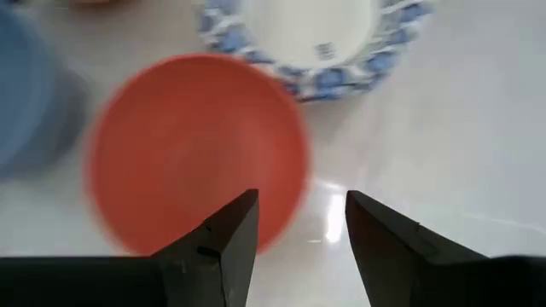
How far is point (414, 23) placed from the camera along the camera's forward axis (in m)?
0.227

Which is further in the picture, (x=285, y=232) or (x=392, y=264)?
(x=285, y=232)

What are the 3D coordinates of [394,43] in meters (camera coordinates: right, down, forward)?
(0.098, -0.094, 0.228)

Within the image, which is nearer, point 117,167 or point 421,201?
point 117,167

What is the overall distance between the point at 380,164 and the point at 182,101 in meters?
0.204

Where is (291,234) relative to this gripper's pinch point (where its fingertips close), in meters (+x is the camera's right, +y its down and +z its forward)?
(0.004, 0.058, 0.159)

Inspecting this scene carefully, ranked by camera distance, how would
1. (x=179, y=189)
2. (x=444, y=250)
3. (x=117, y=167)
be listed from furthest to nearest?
(x=179, y=189)
(x=117, y=167)
(x=444, y=250)

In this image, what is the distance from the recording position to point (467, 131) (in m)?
0.288

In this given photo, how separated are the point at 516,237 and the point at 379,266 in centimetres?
29.7

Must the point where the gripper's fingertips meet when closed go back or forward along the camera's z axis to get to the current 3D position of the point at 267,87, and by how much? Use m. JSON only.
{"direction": "forward", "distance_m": 0.109}

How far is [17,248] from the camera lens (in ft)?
0.831

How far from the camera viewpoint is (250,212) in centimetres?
8.4

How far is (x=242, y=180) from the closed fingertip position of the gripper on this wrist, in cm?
15.4

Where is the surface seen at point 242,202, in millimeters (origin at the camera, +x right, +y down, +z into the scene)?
(-11, 15, 91)

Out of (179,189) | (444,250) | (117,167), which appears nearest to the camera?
(444,250)

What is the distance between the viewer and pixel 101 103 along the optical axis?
10.49 inches

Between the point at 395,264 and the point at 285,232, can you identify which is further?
the point at 285,232

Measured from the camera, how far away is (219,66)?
207 millimetres

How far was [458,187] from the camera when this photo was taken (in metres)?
0.284

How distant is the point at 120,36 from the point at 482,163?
0.396 metres

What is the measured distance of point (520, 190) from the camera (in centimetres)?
28.6

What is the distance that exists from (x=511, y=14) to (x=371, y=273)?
0.370 meters

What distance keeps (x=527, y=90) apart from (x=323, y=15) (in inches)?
9.10

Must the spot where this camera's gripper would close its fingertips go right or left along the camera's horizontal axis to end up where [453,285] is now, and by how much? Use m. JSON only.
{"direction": "right", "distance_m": 0.022}

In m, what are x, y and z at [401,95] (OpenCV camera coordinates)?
(0.133, -0.064, 0.291)

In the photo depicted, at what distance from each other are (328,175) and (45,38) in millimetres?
314

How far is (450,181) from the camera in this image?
285mm
